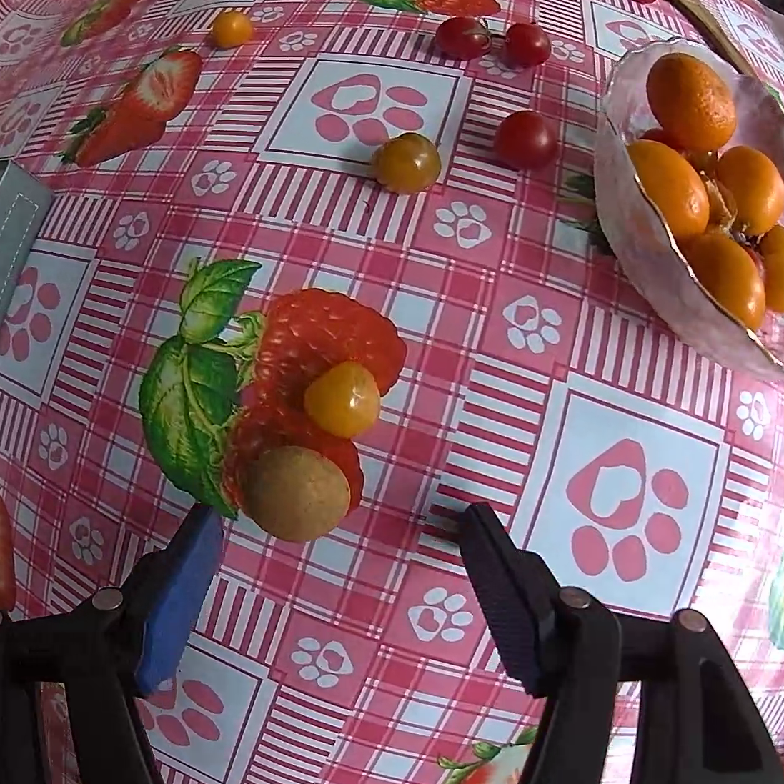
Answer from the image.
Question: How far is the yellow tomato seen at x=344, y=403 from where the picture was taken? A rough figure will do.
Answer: 12 centimeters

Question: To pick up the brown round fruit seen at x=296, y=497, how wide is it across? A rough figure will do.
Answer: 3 centimeters

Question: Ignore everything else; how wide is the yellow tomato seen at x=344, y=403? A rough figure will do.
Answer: 2 centimeters

